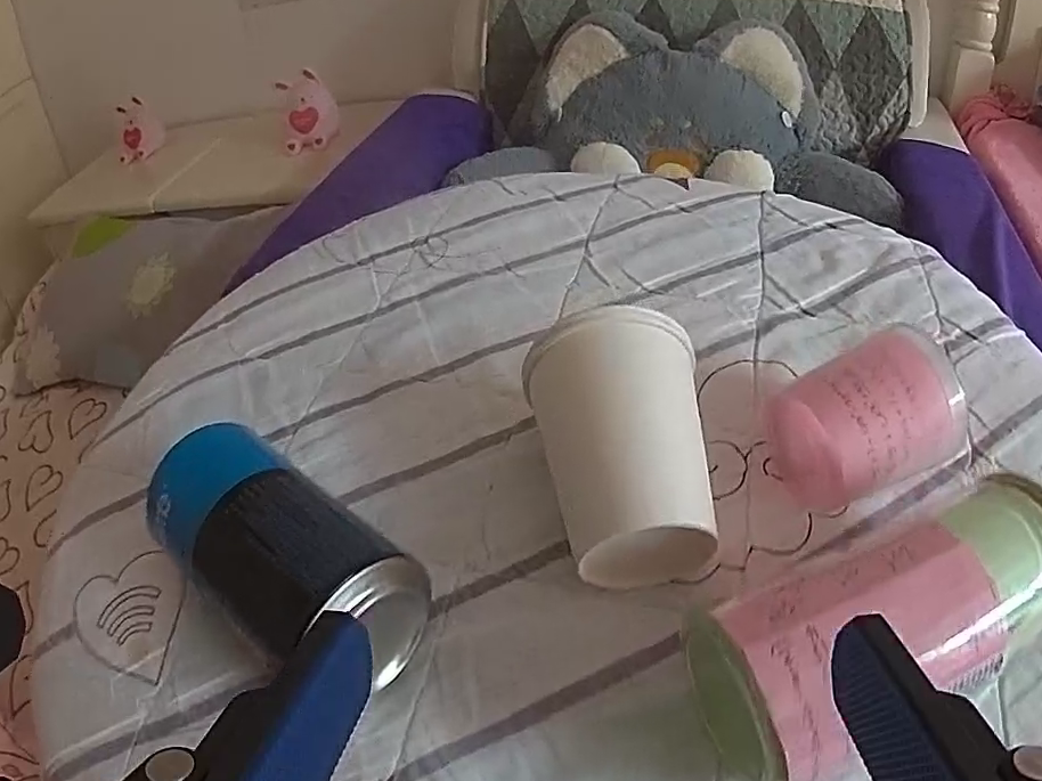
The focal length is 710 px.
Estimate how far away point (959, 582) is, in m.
0.193
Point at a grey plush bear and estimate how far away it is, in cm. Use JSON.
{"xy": [727, 108], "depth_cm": 86.1}
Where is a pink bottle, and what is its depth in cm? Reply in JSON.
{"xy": [880, 413], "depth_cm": 25.8}
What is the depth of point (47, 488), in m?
0.865
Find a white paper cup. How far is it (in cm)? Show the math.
Location: (608, 382)
Edges: (597, 309), (648, 583)
Size in the image = √((648 - 597)² + (583 - 309)²) = 279 px
Real size ≈ 10.8 cm
Distance = focal length × real size / size in the image = 710 × 10.8 / 279 = 27.5 cm
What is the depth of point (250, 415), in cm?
33.8
